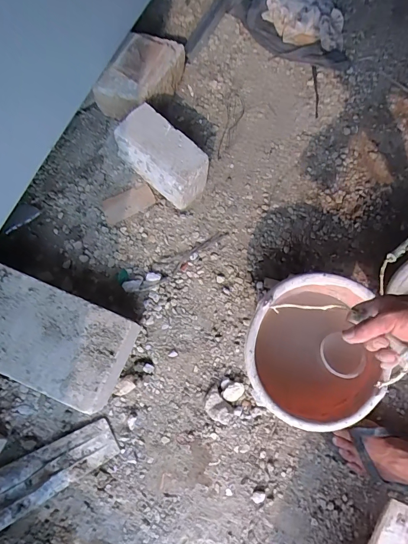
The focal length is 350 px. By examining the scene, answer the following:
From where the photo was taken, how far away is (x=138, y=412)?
0.783m

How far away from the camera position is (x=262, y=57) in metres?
0.990

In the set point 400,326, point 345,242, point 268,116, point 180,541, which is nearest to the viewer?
point 400,326

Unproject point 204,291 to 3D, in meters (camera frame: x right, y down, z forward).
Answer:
(0.002, 0.047, 0.856)

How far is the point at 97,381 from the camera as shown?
692mm

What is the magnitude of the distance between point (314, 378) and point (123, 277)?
48.7 centimetres

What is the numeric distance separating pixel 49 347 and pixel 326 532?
69.1 centimetres

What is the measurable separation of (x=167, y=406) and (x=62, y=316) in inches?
12.01

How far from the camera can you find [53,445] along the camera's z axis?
0.755 meters

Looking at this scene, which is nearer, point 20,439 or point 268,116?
point 20,439

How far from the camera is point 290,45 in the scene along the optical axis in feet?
3.211

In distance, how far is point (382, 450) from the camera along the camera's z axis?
0.709m

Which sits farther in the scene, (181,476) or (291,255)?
(291,255)

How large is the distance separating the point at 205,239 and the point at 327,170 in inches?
14.93

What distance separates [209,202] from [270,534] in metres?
0.759

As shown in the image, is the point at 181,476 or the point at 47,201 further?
the point at 47,201

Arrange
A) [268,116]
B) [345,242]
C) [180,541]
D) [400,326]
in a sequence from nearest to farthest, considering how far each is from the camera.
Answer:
[400,326], [180,541], [345,242], [268,116]

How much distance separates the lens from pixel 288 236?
0.887 m

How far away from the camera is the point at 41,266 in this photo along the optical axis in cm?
84.8

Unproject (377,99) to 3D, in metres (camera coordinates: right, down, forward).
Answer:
(0.489, -0.487, 0.988)

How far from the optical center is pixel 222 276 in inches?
34.02

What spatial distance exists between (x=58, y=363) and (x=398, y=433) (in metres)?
0.753

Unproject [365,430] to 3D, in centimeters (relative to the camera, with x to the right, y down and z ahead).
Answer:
(33.8, 33.1, 73.3)
